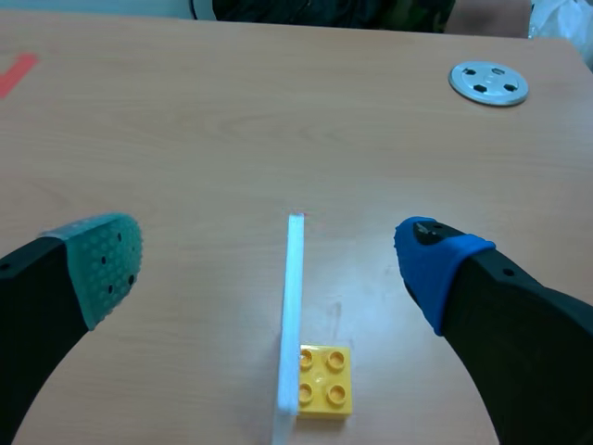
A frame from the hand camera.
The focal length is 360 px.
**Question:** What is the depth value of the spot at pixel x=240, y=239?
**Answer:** About 10.1 in.

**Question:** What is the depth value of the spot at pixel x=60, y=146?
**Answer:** About 12.0 in.

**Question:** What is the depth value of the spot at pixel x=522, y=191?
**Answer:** About 11.6 in.

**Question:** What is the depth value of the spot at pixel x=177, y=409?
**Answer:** About 7.5 in.

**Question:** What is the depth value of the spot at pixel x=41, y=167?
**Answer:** About 11.4 in.

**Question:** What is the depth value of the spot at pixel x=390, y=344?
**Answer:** About 8.5 in.

